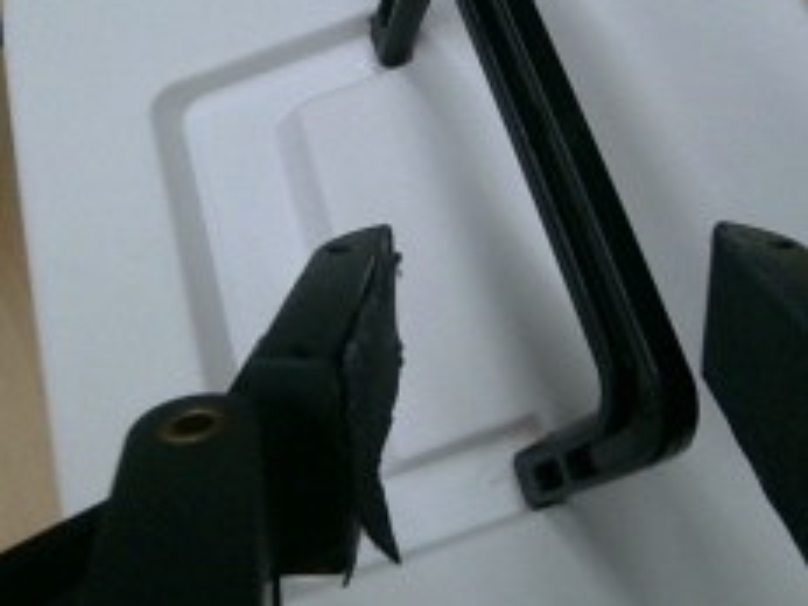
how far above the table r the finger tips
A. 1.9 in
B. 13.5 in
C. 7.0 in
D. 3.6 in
C.
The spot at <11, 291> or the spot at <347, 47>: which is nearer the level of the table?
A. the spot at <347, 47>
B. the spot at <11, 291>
B.
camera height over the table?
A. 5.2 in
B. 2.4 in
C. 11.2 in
C.
